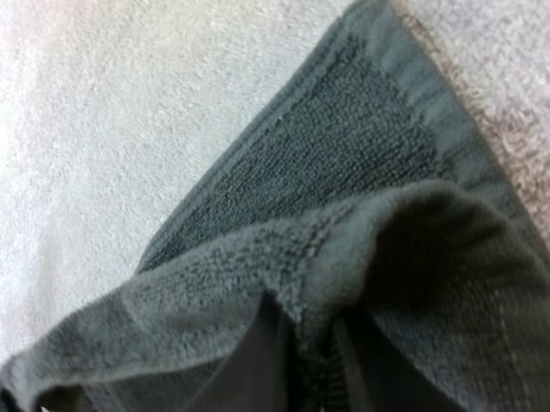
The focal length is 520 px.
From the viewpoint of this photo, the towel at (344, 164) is one hundred ninety-two millimetres away.
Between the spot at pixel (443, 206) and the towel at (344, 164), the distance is forty-seven millimetres.
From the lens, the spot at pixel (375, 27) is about one hundred seventy-eight millimetres away.
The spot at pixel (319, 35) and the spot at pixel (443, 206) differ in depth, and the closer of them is the spot at pixel (443, 206).
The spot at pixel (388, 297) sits one hundred sixty-one millimetres from the camera.
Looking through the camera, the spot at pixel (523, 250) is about one hundred forty-nine millimetres away.
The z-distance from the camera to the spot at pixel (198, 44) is two hundred thirty-eight millimetres.
